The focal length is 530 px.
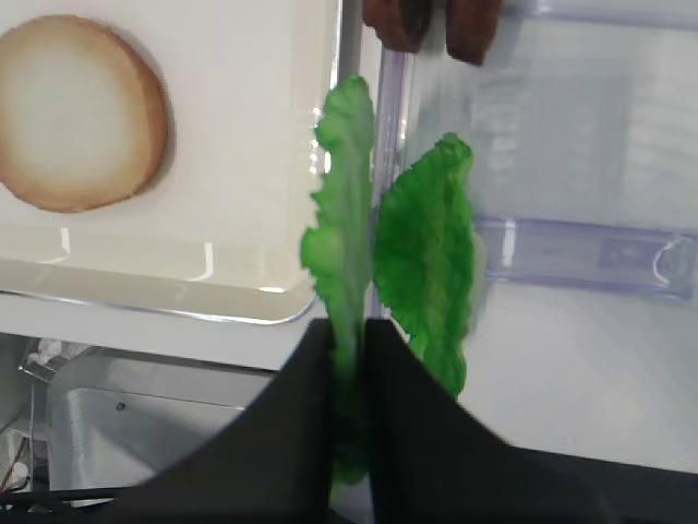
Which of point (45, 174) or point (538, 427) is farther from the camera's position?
point (538, 427)

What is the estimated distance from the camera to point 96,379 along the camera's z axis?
0.59 meters

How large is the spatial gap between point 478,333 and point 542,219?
0.07 m

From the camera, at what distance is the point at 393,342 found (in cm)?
10.5

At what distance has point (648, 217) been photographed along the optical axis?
266mm

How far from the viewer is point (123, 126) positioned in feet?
0.86

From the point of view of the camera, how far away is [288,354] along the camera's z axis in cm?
30.7

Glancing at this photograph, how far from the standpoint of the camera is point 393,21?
186 millimetres

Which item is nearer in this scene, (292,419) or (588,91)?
(292,419)

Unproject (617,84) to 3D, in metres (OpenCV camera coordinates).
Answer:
(0.125, -0.076, 0.253)

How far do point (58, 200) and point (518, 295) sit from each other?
244mm

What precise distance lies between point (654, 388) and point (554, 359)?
5.4 cm

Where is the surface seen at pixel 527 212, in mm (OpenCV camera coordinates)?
(89, -17, 272)

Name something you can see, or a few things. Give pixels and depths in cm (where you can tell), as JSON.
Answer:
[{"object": "clear holder", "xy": [589, 257]}, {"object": "white tray", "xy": [219, 293], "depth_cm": 29.3}, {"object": "thin bright-green lettuce leaf", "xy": [340, 241], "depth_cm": 11.0}]

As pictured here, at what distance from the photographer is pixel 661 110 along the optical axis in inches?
9.99

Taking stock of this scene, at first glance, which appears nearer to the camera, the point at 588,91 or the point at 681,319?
the point at 588,91

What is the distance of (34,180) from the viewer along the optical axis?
27.4cm

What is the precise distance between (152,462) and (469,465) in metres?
0.63
